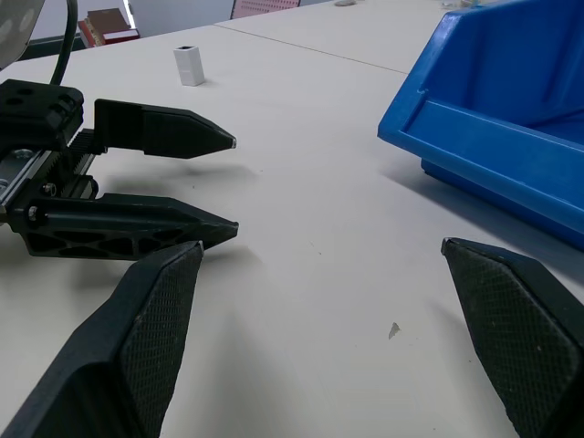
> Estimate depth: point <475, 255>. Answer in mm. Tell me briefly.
The camera is separated from point <475, 255> by 86 millimeters.
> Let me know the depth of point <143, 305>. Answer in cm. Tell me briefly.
Relative to the camera, point <143, 305> sits at a depth of 6.6 centimeters.
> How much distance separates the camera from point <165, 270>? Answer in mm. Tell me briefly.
The camera is separated from point <165, 270> by 77 millimeters.
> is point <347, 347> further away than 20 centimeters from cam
no
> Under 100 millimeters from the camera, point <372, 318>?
no
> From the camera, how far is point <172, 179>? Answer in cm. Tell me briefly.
In camera coordinates, point <172, 179> has a depth of 21.9 centimeters.
